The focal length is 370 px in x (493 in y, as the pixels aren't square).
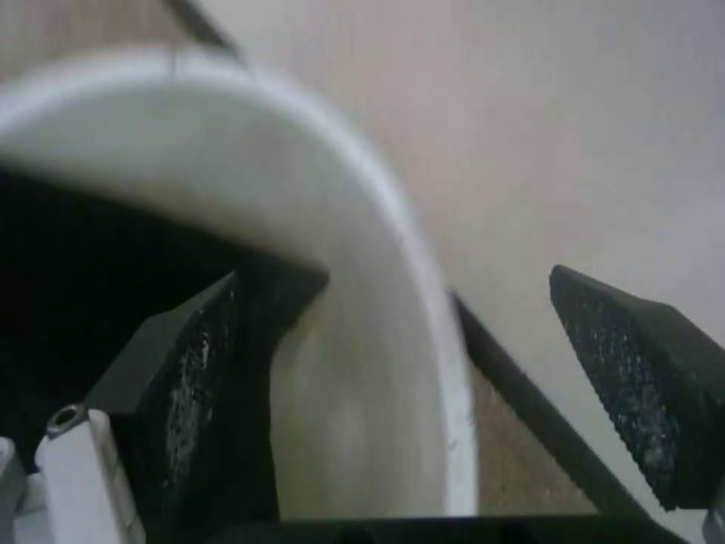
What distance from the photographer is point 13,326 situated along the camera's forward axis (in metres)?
0.184

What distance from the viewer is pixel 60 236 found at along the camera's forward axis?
188mm

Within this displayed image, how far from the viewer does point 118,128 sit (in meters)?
0.185

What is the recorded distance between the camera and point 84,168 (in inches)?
7.33

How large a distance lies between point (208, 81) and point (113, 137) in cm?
5.5

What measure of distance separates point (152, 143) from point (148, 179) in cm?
1.7

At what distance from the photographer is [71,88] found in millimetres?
169

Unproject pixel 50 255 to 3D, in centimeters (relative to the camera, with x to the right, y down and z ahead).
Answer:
(-16.1, -0.6, 18.7)

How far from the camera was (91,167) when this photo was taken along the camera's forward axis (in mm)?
188

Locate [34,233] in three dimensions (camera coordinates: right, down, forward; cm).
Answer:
(-16.5, -1.4, 18.2)

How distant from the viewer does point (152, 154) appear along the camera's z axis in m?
0.198

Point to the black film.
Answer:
[91, 258]

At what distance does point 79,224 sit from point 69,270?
19 mm

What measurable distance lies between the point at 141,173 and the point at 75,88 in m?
0.041

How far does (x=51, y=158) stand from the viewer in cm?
17.7
